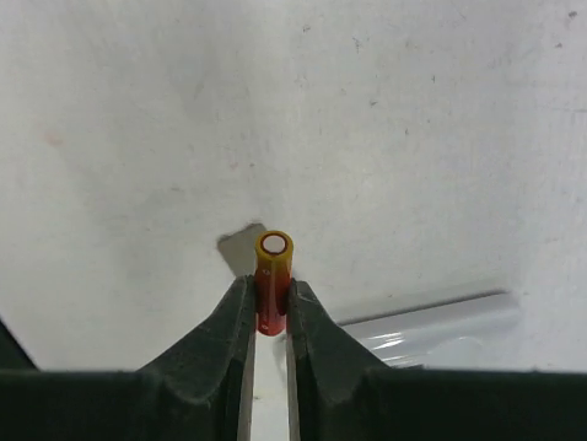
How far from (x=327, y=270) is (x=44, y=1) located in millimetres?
161

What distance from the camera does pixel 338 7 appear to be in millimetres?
173

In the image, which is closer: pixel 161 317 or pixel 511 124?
pixel 511 124

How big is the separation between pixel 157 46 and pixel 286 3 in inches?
1.90

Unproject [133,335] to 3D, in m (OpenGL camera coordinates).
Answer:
(-0.084, -0.060, -0.249)

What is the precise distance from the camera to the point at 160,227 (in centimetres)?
21.4

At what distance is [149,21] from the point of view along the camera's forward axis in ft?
0.55

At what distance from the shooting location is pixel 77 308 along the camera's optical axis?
235 mm

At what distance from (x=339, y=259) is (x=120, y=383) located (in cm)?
20.5

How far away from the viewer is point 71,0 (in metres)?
0.16

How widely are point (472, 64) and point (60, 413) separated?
194mm

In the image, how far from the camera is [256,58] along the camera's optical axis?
17.9 centimetres

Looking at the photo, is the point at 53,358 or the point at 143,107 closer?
the point at 143,107

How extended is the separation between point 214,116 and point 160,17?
40 millimetres

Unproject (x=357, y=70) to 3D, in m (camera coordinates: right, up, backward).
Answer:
(0.024, 0.057, -0.186)

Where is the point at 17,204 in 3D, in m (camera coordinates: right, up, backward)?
(-0.117, 0.007, -0.200)

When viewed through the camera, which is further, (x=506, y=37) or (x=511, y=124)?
(x=511, y=124)

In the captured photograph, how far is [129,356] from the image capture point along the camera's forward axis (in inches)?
10.14

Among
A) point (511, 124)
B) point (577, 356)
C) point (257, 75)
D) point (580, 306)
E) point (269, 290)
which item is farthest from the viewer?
point (577, 356)

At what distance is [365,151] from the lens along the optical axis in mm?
205

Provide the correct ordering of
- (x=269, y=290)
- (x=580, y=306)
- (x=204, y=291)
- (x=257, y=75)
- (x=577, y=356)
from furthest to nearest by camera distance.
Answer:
1. (x=577, y=356)
2. (x=580, y=306)
3. (x=204, y=291)
4. (x=257, y=75)
5. (x=269, y=290)

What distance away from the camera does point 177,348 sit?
9.0 centimetres

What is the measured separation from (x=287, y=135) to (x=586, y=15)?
12.1 centimetres
